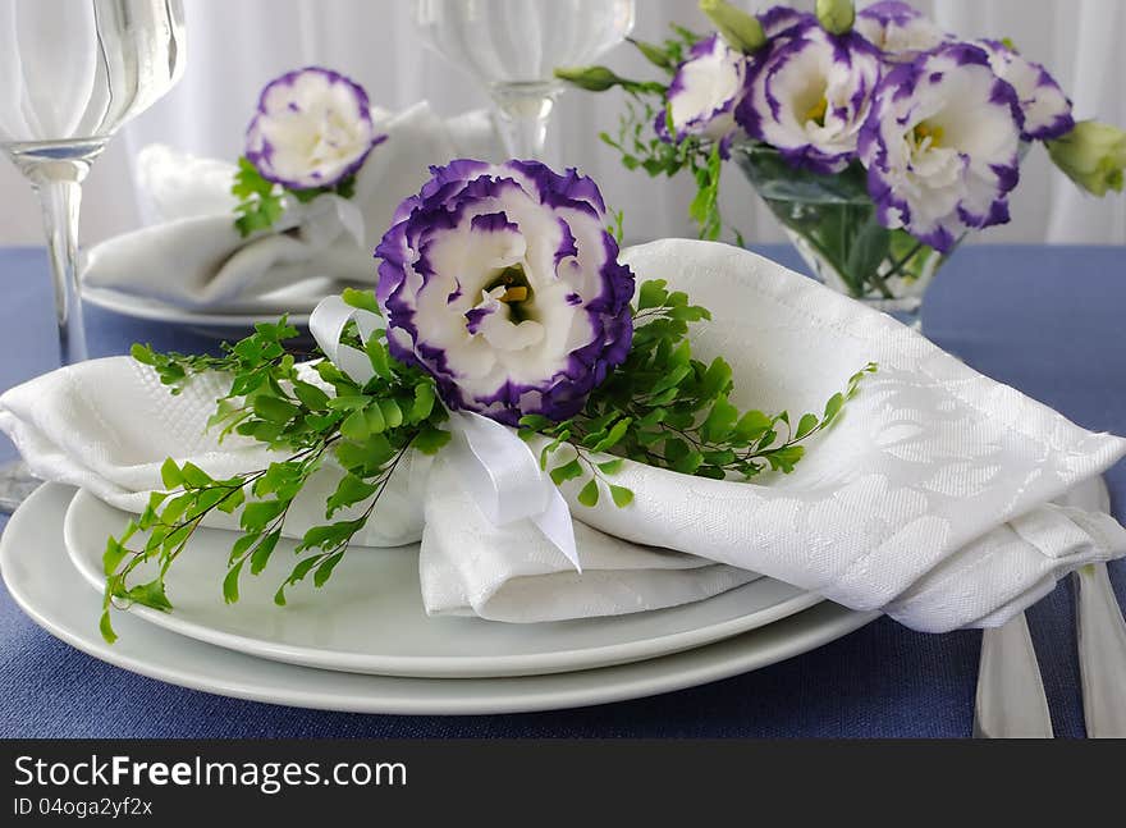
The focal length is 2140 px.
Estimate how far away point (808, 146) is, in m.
0.865
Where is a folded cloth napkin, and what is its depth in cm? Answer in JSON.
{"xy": [293, 239], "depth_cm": 101.2}
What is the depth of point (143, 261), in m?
0.981
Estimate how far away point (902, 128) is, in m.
0.842
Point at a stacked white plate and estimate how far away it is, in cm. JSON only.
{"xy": [220, 314], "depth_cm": 98.8}
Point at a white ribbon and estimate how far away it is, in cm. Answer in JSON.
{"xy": [470, 447], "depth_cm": 65.9}
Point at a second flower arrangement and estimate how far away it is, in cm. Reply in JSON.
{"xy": [466, 371], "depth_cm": 65.1}
